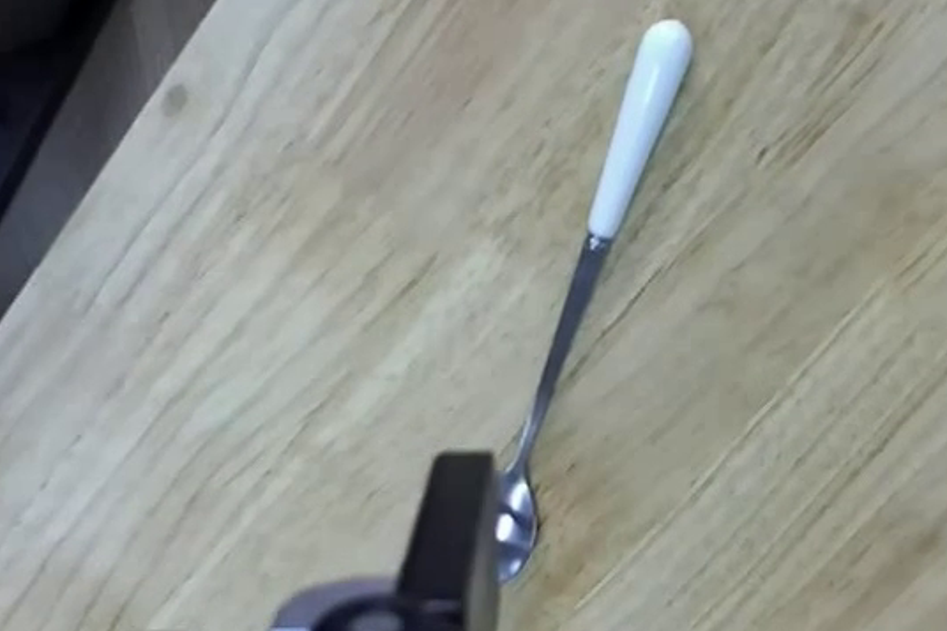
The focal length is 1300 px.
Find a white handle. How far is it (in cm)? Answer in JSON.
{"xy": [661, 57], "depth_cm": 34.0}
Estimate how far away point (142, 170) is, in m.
0.361
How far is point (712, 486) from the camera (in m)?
0.394
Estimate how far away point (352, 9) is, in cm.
34.4
